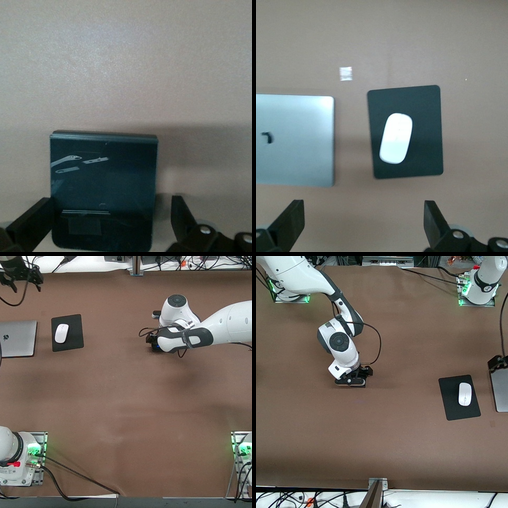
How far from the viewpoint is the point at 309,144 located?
1.506ft

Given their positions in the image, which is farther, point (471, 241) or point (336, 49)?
point (336, 49)

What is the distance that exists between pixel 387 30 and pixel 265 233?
16.97 inches

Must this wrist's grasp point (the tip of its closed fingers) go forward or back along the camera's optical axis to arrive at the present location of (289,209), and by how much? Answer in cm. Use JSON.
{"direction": "back", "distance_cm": 3.2}

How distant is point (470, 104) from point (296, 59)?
0.401 meters

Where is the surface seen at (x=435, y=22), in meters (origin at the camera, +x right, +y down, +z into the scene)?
(0.113, -0.221, 0.437)

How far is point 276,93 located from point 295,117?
7.2cm

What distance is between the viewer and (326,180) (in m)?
0.470

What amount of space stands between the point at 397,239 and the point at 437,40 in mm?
475

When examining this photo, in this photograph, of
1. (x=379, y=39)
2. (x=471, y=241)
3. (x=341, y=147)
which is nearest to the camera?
(x=471, y=241)

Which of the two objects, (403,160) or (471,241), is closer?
(471,241)

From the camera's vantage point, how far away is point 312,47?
1.459 ft

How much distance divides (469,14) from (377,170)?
1.300 ft

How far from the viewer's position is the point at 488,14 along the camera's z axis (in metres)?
0.434

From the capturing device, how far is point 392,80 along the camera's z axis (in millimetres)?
452

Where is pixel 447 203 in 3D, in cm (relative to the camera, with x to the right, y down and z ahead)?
(15.7, 18.5, 48.6)

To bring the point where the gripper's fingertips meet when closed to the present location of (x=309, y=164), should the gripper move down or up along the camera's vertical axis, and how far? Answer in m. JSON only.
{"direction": "down", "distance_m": 0.025}

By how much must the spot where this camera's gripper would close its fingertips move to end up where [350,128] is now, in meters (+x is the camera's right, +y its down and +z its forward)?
(-0.058, -0.057, 0.303)

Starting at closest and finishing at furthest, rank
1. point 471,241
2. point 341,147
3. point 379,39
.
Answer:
point 471,241 < point 379,39 < point 341,147

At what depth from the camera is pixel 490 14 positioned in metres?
0.434

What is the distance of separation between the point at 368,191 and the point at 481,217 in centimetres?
27.9

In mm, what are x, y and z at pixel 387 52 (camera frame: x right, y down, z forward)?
(12, -161, 445)

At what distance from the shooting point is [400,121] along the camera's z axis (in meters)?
0.462

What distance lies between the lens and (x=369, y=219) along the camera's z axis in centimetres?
49.2

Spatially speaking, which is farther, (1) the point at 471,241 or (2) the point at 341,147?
(2) the point at 341,147

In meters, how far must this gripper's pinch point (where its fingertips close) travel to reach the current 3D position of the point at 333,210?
0.372

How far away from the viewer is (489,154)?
0.471 m
